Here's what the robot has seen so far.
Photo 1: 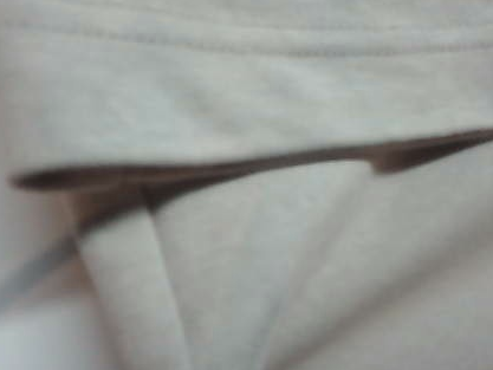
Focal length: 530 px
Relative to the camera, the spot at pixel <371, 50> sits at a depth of 11.4 cm.
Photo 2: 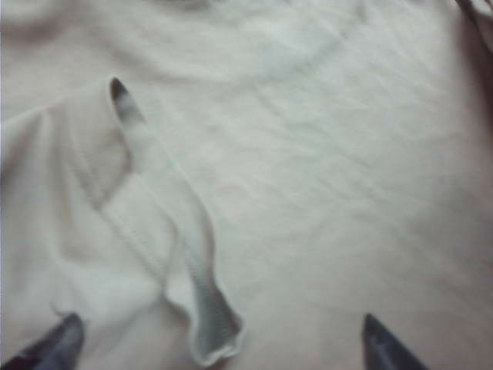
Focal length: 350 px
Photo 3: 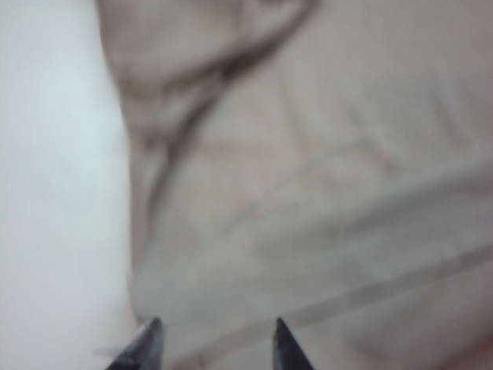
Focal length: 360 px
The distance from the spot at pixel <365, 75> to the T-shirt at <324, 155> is 6.0 cm.
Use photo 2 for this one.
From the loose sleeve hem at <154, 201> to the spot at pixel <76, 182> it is 3.6 cm.
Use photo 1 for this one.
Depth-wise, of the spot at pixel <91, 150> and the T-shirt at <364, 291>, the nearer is the spot at pixel <91, 150>.
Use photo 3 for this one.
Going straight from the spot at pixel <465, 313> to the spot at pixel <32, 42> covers 28.1 cm.
